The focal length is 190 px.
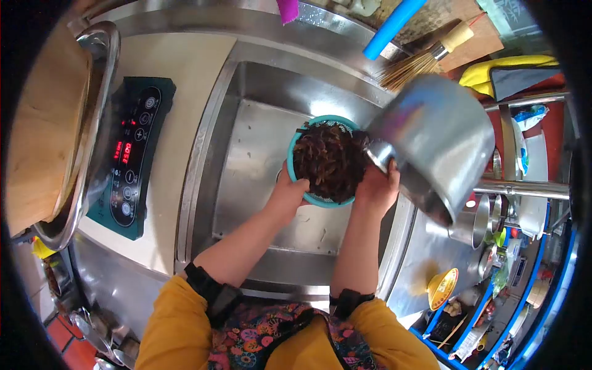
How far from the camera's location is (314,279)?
2.225ft

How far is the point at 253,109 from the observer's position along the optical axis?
60.7 centimetres

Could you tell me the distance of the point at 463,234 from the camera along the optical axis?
47.0 centimetres

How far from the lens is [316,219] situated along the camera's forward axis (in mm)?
891

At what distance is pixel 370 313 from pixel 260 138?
58.5 centimetres

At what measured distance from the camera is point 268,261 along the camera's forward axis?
60.9 cm

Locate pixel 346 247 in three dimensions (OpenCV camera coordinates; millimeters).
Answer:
(95, 115, 333)

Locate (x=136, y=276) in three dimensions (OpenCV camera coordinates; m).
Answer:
(-0.615, 0.349, 0.473)

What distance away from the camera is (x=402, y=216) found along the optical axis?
1.570 feet

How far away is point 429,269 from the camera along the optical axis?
21.06 inches

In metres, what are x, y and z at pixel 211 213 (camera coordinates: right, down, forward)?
(-0.266, 0.088, 0.553)

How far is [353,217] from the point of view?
338 millimetres

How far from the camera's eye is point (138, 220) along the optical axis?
0.26m
